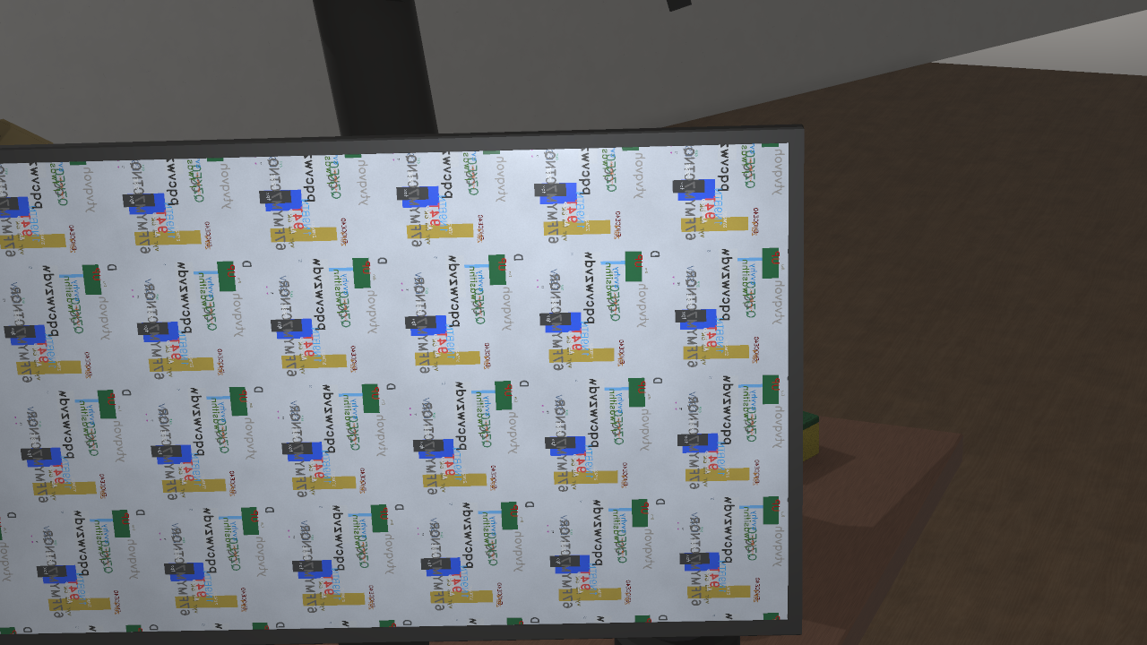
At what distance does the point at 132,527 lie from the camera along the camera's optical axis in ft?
4.40

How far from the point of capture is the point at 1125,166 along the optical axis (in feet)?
17.30

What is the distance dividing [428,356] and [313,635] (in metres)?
0.21

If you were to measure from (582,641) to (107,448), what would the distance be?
0.47 meters

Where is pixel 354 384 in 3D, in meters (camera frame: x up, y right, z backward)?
(-0.037, -0.132, -1.303)

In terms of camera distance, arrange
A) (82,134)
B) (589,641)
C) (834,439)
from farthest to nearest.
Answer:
(82,134) → (834,439) → (589,641)

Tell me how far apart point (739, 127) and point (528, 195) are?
0.422 feet

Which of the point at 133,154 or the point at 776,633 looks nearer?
the point at 133,154

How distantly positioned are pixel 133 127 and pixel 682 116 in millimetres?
1599

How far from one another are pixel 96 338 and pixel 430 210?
0.717ft

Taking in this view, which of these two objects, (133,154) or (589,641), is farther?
(589,641)

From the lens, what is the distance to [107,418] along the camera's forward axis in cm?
131.5

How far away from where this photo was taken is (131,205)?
4.153 ft

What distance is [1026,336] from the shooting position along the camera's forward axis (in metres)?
4.24

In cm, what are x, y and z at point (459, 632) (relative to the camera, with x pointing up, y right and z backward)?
(-19.5, -7.2, -136.2)

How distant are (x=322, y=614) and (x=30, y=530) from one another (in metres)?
0.19

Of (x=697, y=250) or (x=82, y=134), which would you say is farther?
(x=82, y=134)

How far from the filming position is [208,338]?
1.29 metres

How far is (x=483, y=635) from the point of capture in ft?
4.47

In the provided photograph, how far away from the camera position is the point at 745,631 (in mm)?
1357

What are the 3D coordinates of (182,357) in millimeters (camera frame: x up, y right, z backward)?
(-21, -235, -1299)

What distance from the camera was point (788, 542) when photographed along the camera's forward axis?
133.4cm

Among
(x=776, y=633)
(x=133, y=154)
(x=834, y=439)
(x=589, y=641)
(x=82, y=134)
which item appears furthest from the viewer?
(x=82, y=134)
